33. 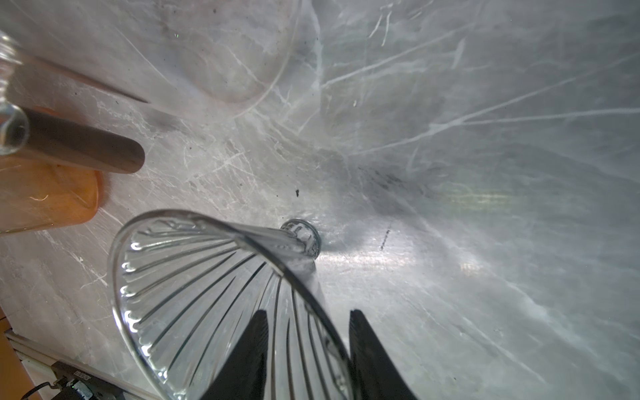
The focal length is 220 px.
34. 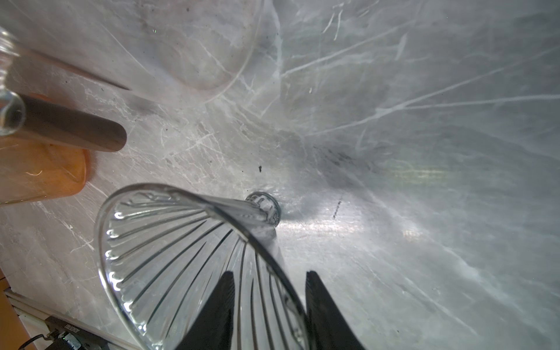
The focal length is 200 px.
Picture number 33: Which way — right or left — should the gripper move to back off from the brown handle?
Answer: right
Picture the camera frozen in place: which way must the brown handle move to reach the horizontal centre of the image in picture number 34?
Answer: right
